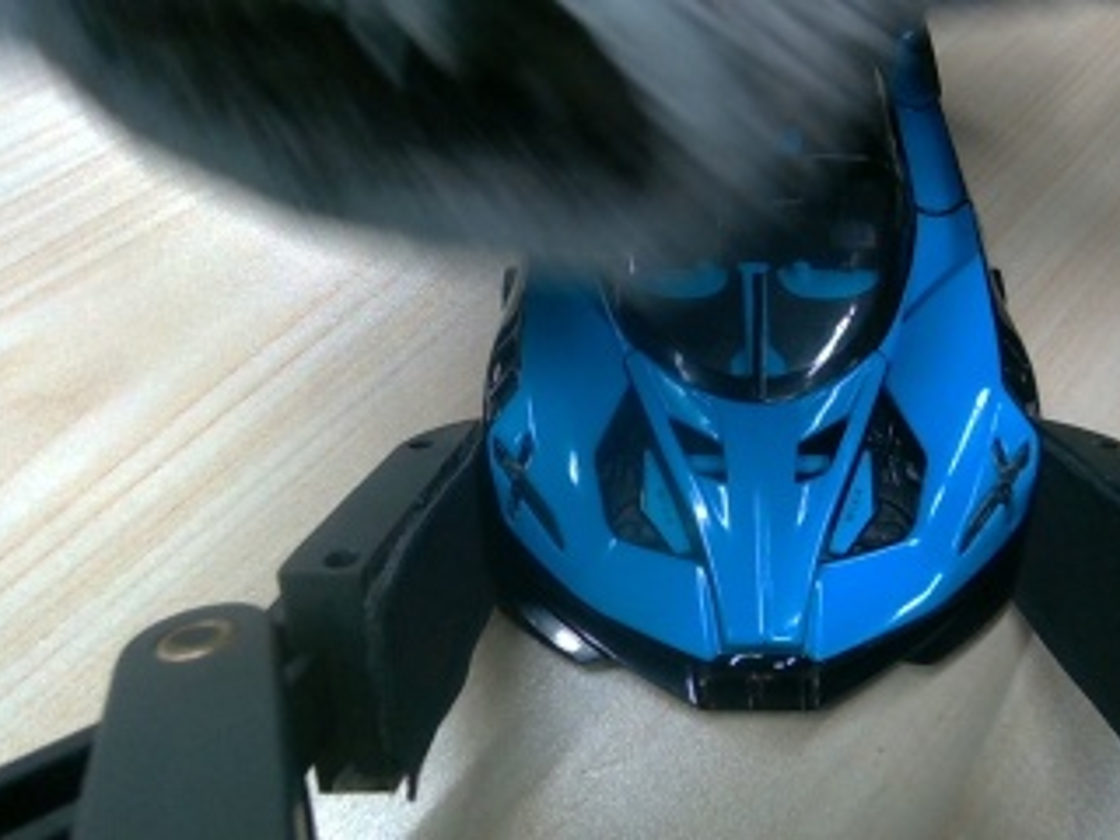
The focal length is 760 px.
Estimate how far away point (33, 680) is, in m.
0.101
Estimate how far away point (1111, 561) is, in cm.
7.4
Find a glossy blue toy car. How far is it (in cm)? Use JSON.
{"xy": [761, 404], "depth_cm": 8.5}
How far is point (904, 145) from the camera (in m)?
0.100
